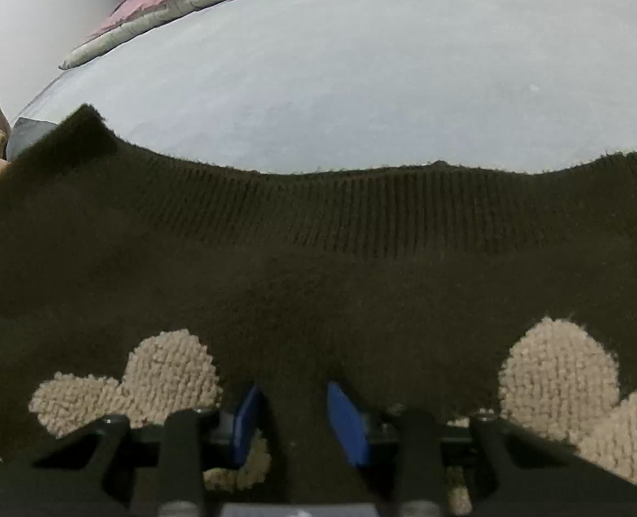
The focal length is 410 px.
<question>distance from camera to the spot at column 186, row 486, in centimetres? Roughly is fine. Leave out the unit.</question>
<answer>6</answer>
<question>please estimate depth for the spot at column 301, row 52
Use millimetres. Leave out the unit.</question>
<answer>445</answer>
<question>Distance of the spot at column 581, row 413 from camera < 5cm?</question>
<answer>no</answer>
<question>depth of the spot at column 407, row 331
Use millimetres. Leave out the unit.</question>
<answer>135</answer>
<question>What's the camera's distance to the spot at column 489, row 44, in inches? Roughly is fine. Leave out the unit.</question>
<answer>14</answer>
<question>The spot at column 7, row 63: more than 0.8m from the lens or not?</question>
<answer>yes</answer>
